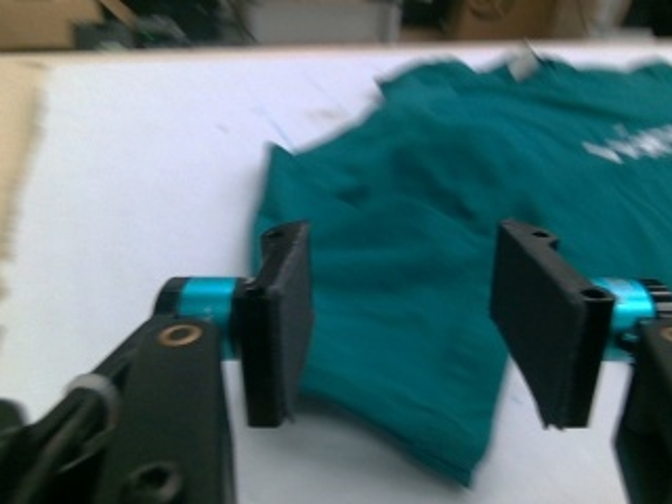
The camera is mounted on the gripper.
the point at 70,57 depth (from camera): 35.7 cm
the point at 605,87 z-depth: 39.8 cm
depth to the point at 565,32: 259.9 cm
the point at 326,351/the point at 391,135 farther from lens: the point at 391,135
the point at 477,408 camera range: 14.1 cm
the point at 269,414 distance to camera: 8.3 cm
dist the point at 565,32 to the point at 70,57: 296.8 cm
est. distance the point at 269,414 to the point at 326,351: 7.2 cm
